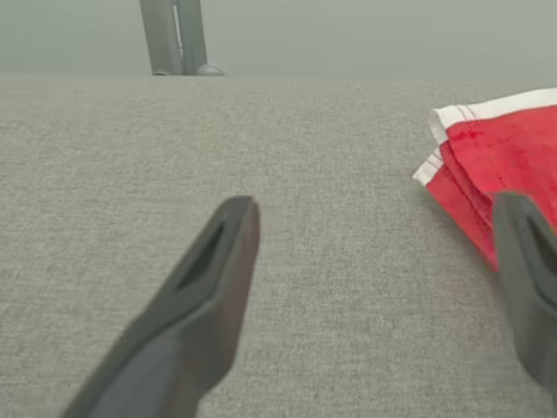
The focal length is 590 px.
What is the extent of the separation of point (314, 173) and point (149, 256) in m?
0.098

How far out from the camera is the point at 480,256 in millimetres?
268

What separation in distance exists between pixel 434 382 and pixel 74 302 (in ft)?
0.489

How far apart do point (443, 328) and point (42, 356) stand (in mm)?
156

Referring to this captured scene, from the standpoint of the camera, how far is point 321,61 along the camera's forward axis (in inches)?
28.61

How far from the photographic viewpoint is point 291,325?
0.241 m

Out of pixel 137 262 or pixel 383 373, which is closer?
pixel 383 373

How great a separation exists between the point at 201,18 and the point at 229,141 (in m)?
0.409

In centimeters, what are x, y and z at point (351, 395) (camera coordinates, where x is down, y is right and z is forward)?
(6.8, 2.7, 21.7)

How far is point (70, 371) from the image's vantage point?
233 mm

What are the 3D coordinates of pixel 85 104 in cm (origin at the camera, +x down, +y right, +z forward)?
(-6.9, -12.6, 39.8)

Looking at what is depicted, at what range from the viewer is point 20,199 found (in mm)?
316

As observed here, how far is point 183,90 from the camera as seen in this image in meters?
0.416

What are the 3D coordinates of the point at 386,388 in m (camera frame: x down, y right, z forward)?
(0.066, 0.040, 0.218)

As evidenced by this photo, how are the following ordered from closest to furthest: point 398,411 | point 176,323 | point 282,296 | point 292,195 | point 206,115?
point 176,323 → point 398,411 → point 282,296 → point 292,195 → point 206,115

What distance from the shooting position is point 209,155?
0.337 meters

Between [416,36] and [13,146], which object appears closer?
[13,146]

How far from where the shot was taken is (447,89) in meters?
0.404

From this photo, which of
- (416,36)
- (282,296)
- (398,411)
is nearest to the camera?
(398,411)

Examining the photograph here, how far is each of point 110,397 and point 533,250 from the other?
64mm

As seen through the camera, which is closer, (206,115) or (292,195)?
(292,195)

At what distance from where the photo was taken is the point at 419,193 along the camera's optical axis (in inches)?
12.01

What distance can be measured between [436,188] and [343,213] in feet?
0.158
